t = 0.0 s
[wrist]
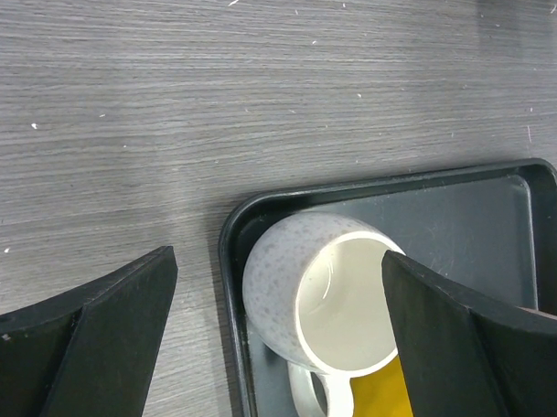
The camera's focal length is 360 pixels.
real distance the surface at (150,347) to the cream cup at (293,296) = 74 millimetres
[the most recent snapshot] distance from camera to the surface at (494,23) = 341 millimetres
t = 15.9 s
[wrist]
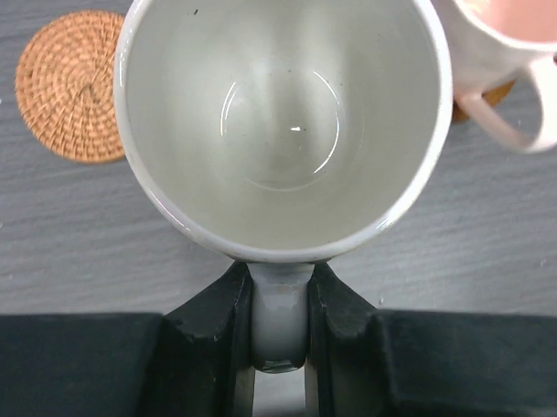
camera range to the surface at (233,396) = 86 millimetres
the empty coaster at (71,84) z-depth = 235 millimetres
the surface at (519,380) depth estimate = 30 millimetres
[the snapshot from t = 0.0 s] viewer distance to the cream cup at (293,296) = 174 millimetres
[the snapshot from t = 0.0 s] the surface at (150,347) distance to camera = 120 millimetres
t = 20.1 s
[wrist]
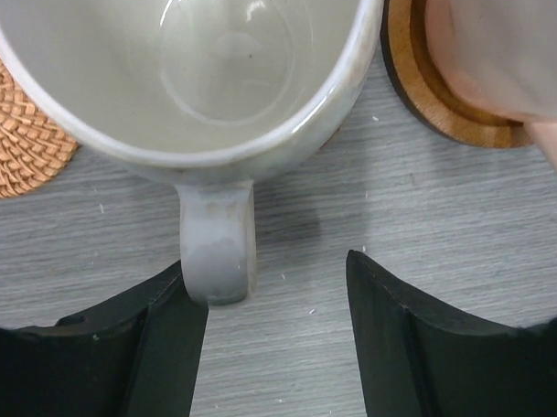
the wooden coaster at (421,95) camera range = 153 millimetres
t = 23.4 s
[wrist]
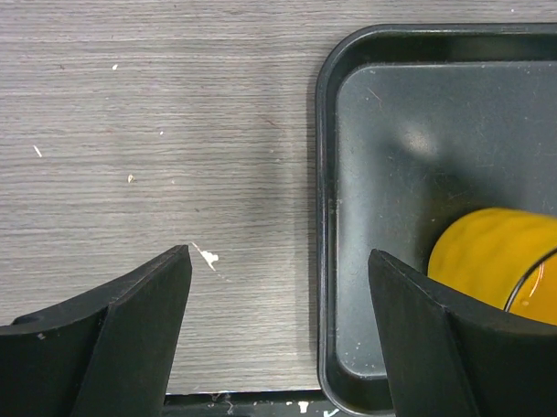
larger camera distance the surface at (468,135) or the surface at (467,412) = the surface at (468,135)
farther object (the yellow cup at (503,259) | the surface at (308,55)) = the surface at (308,55)
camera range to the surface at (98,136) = 217 millimetres
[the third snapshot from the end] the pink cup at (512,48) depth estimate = 149 millimetres
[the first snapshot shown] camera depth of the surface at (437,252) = 317 millimetres
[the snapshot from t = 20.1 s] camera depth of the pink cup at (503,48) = 99 millimetres
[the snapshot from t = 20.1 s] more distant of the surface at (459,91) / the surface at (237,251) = the surface at (459,91)
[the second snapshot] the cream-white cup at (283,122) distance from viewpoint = 137 millimetres
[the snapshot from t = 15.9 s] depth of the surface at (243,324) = 101 millimetres
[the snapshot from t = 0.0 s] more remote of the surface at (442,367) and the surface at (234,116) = the surface at (234,116)
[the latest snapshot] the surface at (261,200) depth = 227 millimetres
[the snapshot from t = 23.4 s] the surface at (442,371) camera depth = 79 millimetres
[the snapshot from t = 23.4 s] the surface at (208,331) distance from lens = 240 millimetres
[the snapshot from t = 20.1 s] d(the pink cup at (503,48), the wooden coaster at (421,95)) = 54 millimetres
